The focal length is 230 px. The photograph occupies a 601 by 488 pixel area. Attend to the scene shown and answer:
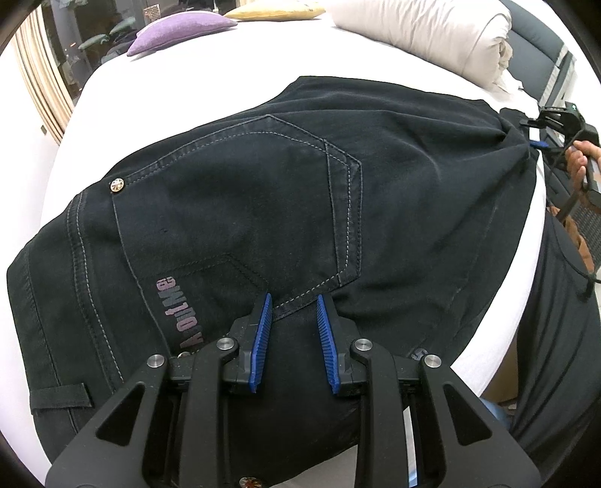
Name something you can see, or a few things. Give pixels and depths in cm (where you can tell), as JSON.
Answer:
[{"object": "rolled beige duvet", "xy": [424, 33]}, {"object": "white bed", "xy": [187, 67], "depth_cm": 32.1}, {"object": "purple cushion", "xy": [176, 29]}, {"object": "yellow cushion", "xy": [274, 11]}]

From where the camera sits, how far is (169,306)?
10.6 cm

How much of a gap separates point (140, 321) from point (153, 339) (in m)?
0.01

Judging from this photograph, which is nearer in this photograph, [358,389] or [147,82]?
[358,389]

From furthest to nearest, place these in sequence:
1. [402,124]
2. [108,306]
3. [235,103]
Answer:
[235,103], [402,124], [108,306]

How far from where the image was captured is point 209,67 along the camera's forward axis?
12.10 inches

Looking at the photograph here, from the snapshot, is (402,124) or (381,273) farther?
(402,124)

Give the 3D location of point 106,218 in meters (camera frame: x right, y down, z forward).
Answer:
(-0.113, -0.014, 0.106)

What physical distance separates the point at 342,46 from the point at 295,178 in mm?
534

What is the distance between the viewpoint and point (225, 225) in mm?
123

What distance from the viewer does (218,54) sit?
0.36 metres

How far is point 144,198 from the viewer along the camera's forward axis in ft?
0.39

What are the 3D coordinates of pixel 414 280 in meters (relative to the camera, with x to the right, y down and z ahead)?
(0.071, 0.023, 0.124)

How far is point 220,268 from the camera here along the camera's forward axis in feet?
0.39

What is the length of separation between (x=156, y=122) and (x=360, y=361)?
11.16 inches

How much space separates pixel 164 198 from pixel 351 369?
130 mm

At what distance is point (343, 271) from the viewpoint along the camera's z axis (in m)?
0.12

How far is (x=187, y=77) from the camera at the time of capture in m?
0.28
